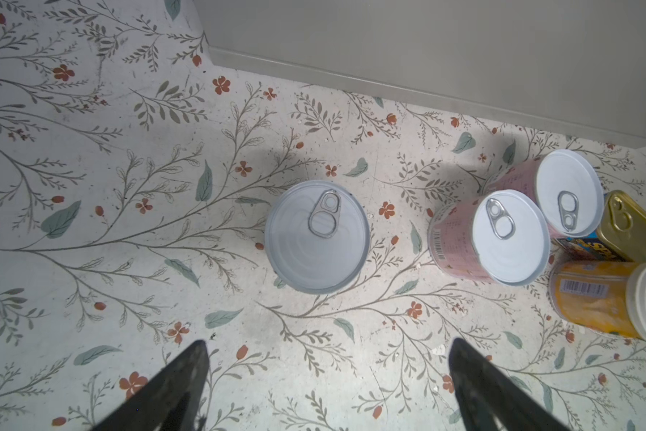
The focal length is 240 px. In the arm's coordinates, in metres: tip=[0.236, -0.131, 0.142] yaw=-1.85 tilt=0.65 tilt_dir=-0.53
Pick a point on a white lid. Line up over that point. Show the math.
White lid: pixel (566, 172)
Going straight down, the gripper lands at: (297, 299)
Offset right in the picture ≈ 0.237 m
Offset up in the picture ≈ 0.104 m
Picture right, in the arm's axes = (cos(yaw), sin(yaw)) = (cos(-1.85), sin(-1.85)) = (-0.276, -0.961)
Picture up, in the arm's axes = (-sin(yaw), cos(yaw)) = (0.961, -0.276)
Move = offset right · picture right + offset up · picture up = 0.237 · (-0.276, -0.961) + 0.104 · (0.961, -0.276) = (0.035, -0.256) m
New position = tip + move = (0.236, -0.131) + (0.035, -0.256) = (0.271, -0.387) m
Length of the move = √(0.035² + (-0.256)²) = 0.258 m
Lined up to begin with (within 0.02 m)? 0.258 ≥ 0.02, so no
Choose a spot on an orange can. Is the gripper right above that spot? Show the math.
Orange can: pixel (615, 297)
Going straight down, the gripper lands at: (297, 299)
Offset right in the picture ≈ 0.278 m
Offset up in the picture ≈ 0.000 m
Picture right, in the arm's axes = (cos(yaw), sin(yaw)) = (cos(-1.85), sin(-1.85)) = (-0.276, -0.961)
Picture up, in the arm's axes = (-sin(yaw), cos(yaw)) = (0.961, -0.276)
Move = offset right · picture right + offset up · picture up = 0.278 · (-0.276, -0.961) + 0.000 · (0.961, -0.276) = (-0.077, -0.267) m
New position = tip + move = (0.236, -0.131) + (-0.077, -0.267) = (0.159, -0.398) m
Length of the move = √((-0.077)² + (-0.267)²) = 0.278 m
Lined up (within 0.02 m)? 0.278 ≥ 0.02, so no
